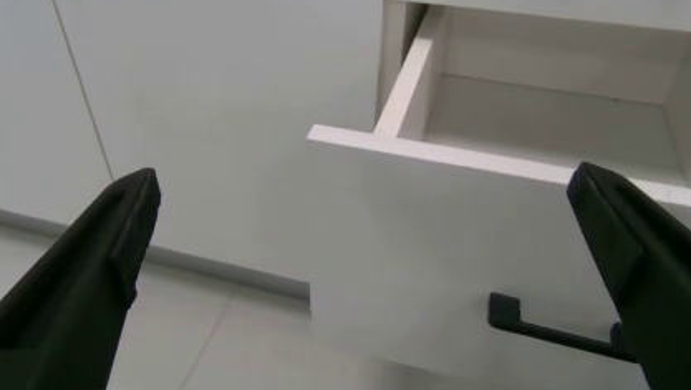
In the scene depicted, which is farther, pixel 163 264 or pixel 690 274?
pixel 163 264

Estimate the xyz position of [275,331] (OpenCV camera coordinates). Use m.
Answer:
(-0.109, 0.210, 0.828)

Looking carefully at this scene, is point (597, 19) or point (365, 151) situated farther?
point (597, 19)

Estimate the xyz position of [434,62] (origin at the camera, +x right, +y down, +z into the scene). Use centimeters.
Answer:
(9.3, -13.9, 57.6)

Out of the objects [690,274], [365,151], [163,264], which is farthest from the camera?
[163,264]

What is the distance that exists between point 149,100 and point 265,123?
0.153 m

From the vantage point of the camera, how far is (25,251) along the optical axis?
937 mm

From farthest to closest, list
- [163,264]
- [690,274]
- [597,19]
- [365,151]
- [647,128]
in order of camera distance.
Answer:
[163,264] > [647,128] > [597,19] > [365,151] > [690,274]

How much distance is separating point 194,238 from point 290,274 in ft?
0.501

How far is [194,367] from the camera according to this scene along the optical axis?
789mm

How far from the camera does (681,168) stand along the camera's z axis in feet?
1.978

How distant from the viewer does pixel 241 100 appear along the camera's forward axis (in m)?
0.628

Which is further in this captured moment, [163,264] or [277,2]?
[163,264]

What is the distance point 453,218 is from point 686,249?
0.235m

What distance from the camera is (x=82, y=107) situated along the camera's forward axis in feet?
2.305

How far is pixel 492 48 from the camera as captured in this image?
701 millimetres

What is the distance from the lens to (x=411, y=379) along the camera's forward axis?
78.3cm

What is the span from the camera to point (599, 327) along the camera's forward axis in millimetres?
357

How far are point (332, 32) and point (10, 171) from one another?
587 mm

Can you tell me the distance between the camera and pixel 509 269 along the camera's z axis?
0.347 metres

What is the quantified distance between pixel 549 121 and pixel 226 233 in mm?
454

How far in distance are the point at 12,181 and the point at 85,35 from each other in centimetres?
34.2

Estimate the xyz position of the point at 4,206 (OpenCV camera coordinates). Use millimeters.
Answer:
(-570, 19, 880)
